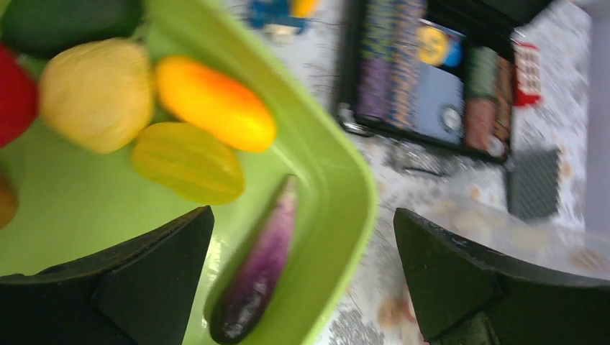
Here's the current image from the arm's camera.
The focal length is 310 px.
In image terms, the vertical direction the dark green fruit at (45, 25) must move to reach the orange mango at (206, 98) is down.
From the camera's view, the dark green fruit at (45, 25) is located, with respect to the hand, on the left.
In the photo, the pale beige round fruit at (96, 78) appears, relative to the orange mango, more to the left.
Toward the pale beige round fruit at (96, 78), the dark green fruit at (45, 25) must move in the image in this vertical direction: down.
